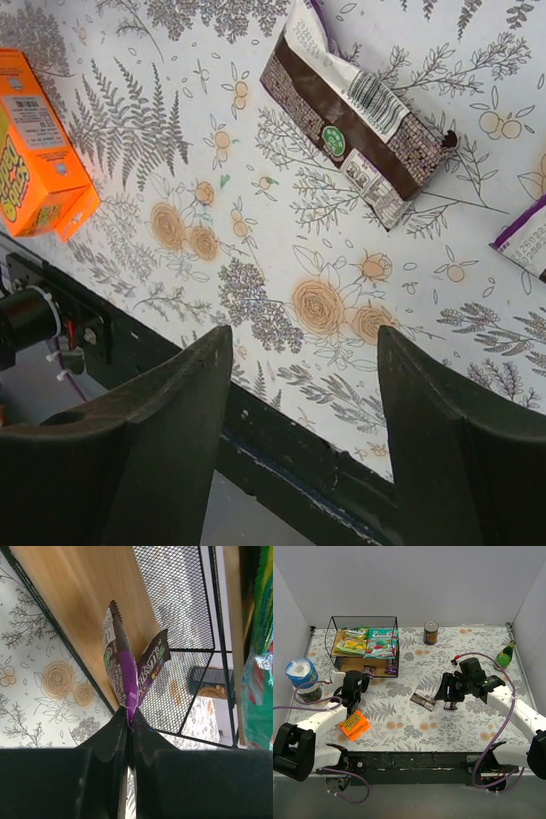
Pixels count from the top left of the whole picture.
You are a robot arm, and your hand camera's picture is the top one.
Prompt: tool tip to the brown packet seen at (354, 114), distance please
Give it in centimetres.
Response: About 12.4 cm

